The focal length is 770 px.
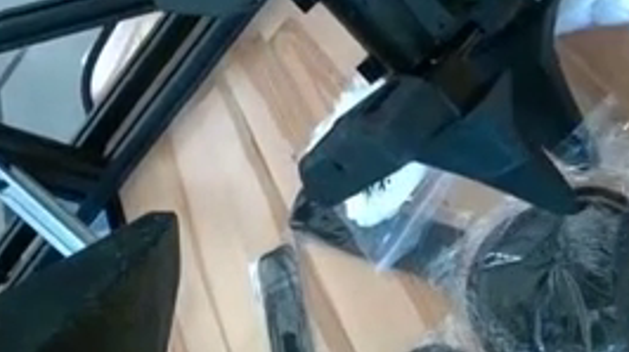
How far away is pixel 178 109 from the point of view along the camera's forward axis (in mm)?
597

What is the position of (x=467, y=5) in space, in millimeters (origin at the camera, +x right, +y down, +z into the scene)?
(59, -66, 292)

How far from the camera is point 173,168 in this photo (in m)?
0.583

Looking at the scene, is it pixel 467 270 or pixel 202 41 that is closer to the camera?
pixel 467 270

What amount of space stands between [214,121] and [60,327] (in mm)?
497

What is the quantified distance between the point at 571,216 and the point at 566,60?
3.15 inches

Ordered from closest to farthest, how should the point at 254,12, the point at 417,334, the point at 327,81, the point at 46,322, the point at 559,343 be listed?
1. the point at 46,322
2. the point at 559,343
3. the point at 417,334
4. the point at 327,81
5. the point at 254,12

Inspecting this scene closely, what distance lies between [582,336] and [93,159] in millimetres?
422

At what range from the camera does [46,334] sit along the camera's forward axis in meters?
0.071

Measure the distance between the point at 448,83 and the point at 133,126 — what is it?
386 millimetres

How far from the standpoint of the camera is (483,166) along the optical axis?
0.303m

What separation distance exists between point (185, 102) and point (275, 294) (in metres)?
0.196

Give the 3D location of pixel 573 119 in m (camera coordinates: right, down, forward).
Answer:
(0.113, -0.025, 0.333)

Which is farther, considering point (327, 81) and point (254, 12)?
point (254, 12)

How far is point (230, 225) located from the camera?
1.700 feet

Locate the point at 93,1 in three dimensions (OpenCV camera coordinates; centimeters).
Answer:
(-14.8, -11.7, 50.7)

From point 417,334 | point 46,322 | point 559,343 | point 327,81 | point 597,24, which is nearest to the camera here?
point 46,322

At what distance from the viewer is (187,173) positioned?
1.866ft

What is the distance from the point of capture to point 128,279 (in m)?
0.087

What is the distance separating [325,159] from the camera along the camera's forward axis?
26.8 cm

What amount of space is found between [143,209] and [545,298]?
357 millimetres

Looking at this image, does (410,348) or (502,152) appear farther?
(410,348)

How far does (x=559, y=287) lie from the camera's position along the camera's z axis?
0.329 meters
